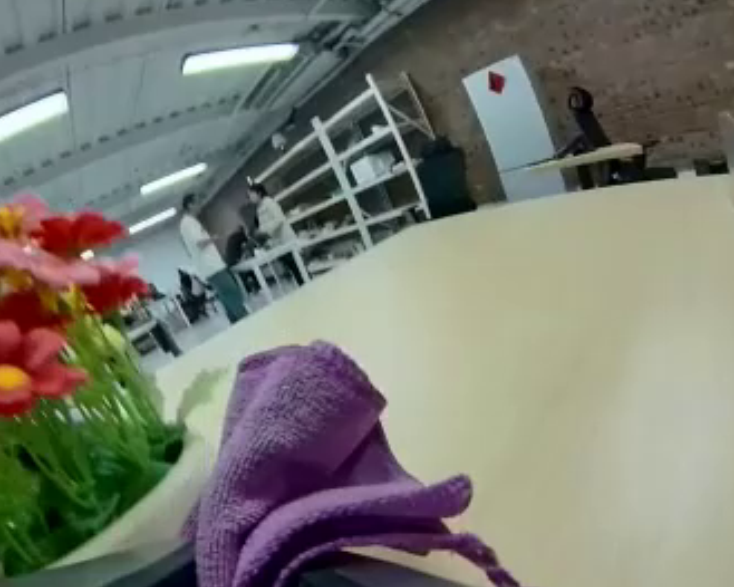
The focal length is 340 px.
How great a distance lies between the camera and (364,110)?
416.8 centimetres

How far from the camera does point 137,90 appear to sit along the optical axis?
9.575 feet

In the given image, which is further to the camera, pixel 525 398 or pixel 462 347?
pixel 462 347

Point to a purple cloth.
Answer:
[286,527]

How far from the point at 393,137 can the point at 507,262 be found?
13.307 ft

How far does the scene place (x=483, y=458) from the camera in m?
0.18

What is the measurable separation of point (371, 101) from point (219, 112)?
208.3 cm

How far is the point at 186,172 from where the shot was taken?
194.73 inches

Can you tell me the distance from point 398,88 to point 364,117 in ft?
2.01

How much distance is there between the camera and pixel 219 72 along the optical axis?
11.860 ft

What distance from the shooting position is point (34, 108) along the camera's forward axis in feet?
5.17

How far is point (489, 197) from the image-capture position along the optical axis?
3.99 metres

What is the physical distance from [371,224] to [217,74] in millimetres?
2699

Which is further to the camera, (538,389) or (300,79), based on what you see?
(300,79)

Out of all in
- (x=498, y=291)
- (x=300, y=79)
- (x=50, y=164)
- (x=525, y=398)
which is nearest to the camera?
(x=525, y=398)

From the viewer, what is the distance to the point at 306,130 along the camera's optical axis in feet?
16.60

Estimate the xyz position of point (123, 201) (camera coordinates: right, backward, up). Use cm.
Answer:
(-357.6, -438.9, 164.0)

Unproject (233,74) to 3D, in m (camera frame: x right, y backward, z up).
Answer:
(-1.431, -3.867, 2.836)
